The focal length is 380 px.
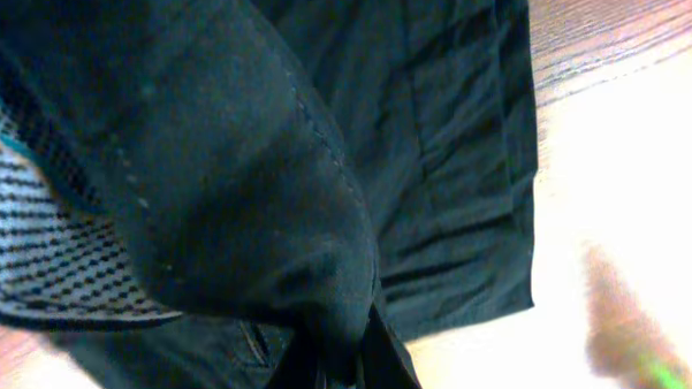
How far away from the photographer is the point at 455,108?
0.710 feet

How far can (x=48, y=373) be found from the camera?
24.3 cm

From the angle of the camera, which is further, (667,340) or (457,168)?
(667,340)

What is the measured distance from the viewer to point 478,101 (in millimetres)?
216

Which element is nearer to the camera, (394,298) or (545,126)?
(545,126)

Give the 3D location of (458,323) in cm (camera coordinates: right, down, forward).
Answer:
(7.9, 9.1, 26.2)

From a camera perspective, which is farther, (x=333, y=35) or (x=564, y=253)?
(x=564, y=253)

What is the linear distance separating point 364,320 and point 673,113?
0.260 m

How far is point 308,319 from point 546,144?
20.4cm

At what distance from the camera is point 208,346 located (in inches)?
9.98

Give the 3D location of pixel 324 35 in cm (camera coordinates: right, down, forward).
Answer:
(-1.2, -8.5, 19.7)

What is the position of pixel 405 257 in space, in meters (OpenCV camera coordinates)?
(0.039, 0.041, 0.242)

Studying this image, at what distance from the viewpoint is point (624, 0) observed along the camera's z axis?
206 mm

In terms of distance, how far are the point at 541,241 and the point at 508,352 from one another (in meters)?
0.090

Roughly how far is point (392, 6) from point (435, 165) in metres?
0.092

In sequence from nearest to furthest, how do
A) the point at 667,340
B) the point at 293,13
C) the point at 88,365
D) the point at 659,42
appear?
the point at 293,13, the point at 659,42, the point at 88,365, the point at 667,340

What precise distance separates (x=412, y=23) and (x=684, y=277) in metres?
0.270

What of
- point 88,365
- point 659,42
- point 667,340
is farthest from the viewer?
point 667,340

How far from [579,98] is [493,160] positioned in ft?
0.203

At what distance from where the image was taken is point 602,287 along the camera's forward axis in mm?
265

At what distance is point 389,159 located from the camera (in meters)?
0.221

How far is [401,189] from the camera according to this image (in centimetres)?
22.8

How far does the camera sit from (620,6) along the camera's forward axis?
0.206 metres
